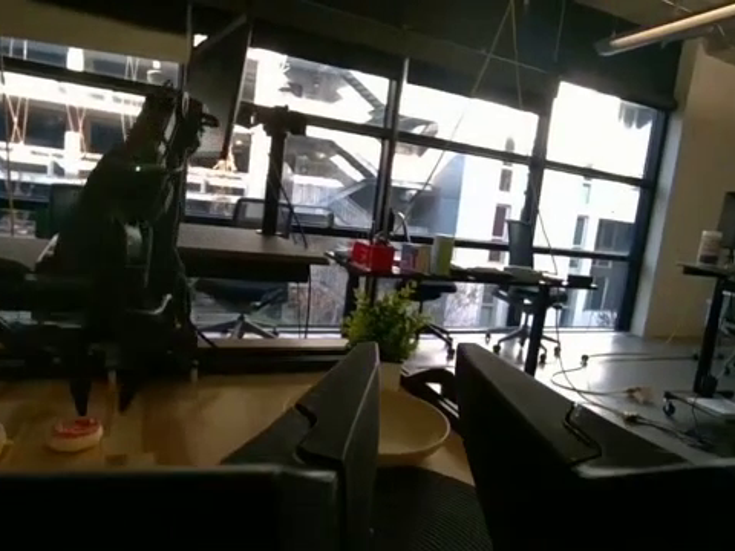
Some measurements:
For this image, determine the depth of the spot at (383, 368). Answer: The depth is 2.2 ft.
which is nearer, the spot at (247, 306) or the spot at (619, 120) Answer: Going with the spot at (247, 306).
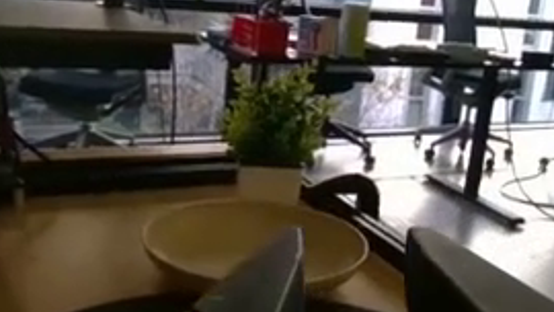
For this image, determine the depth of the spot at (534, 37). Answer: The depth is 14.8 ft.
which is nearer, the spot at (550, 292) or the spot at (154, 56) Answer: Going with the spot at (154, 56).
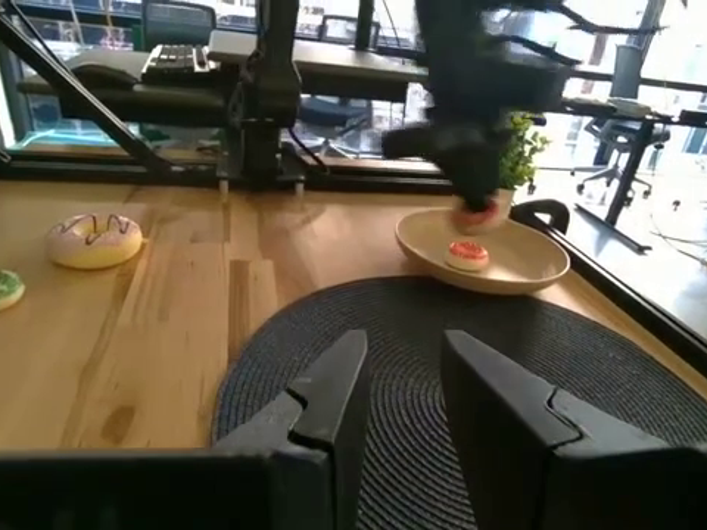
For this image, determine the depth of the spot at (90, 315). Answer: The depth is 1.3 ft.
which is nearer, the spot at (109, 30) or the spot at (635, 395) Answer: Going with the spot at (635, 395).
